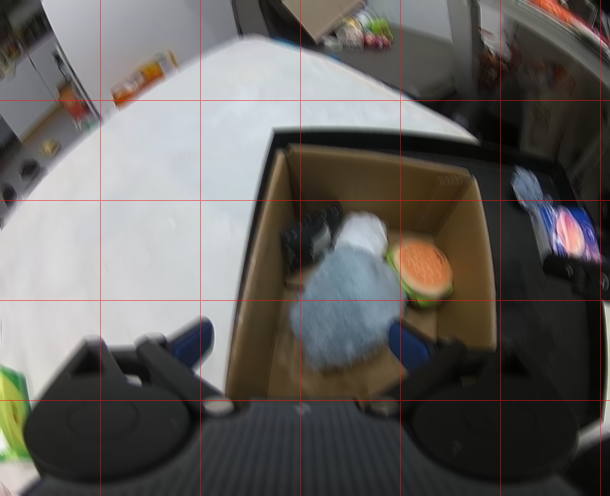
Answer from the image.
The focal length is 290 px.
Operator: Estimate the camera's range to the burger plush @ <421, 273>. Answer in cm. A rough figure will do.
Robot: Roughly 19 cm from the viewpoint.
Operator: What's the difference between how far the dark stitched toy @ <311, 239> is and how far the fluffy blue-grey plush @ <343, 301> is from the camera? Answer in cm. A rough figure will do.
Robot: 5 cm more distance.
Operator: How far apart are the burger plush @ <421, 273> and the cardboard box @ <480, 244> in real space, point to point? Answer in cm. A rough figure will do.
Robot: I get 5 cm.
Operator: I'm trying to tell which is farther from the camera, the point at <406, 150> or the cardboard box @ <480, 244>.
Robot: The point at <406, 150> lies farther out.
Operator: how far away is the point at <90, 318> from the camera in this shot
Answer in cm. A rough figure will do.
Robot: The point at <90, 318> sits about 25 cm away.
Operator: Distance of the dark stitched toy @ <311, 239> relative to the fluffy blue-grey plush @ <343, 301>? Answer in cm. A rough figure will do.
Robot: Best guess: 6 cm.
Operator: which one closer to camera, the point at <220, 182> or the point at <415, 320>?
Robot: That would be the point at <415, 320>.
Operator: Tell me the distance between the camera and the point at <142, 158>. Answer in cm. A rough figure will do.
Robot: Its depth is about 35 cm.
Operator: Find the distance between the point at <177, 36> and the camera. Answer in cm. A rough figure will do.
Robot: 97 cm.
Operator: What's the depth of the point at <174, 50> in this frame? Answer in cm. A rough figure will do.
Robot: That's 102 cm.
